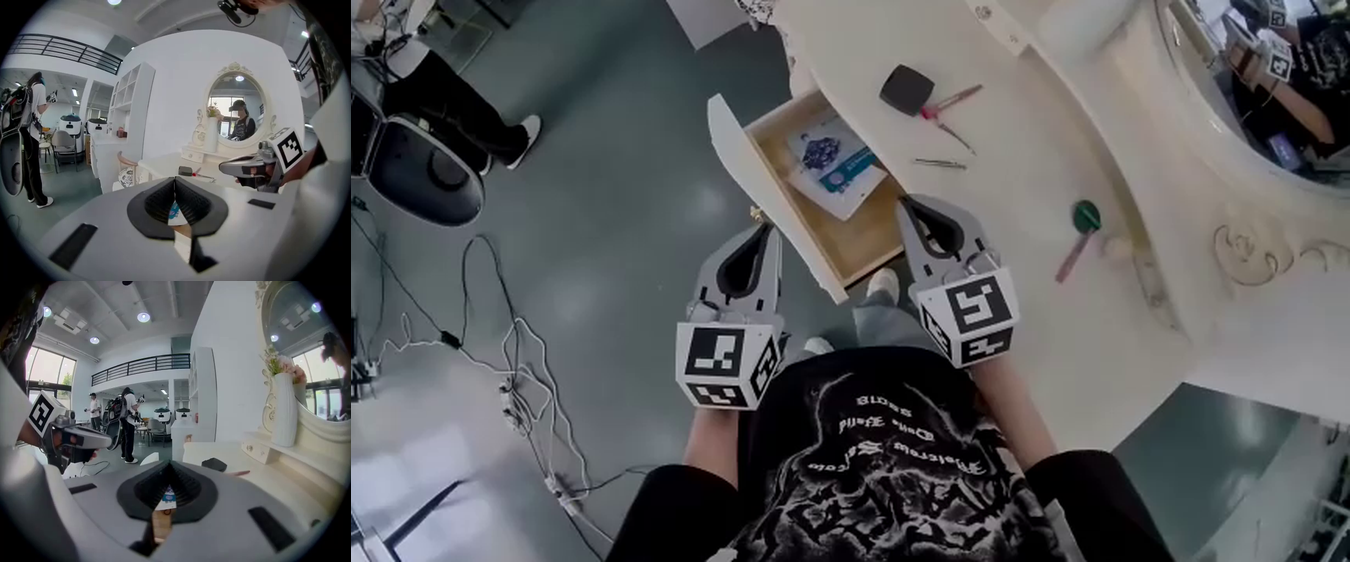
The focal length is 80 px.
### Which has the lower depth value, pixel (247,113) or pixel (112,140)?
Pixel (247,113).

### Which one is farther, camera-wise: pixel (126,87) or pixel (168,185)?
Pixel (126,87).

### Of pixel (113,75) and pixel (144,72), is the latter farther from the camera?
No.

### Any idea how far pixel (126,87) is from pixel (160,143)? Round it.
101 centimeters.

